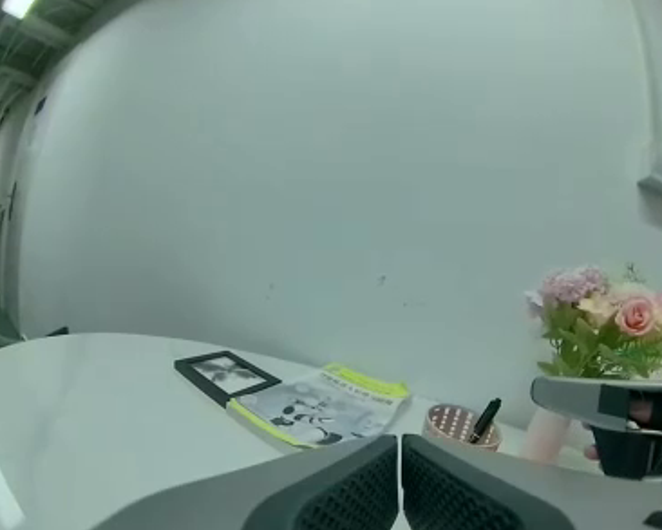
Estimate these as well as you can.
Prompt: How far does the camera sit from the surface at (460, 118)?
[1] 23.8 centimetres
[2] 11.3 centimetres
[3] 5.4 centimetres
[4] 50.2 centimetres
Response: [4] 50.2 centimetres

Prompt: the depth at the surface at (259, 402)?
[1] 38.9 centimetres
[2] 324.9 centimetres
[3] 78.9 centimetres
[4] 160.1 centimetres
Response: [1] 38.9 centimetres

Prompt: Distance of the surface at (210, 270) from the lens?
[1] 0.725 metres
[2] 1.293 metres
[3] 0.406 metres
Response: [1] 0.725 metres

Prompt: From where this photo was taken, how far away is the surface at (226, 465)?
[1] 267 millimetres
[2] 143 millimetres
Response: [1] 267 millimetres

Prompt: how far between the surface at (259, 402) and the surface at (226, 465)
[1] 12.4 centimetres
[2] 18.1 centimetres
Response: [1] 12.4 centimetres

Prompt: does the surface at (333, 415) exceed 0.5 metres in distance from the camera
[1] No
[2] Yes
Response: [1] No

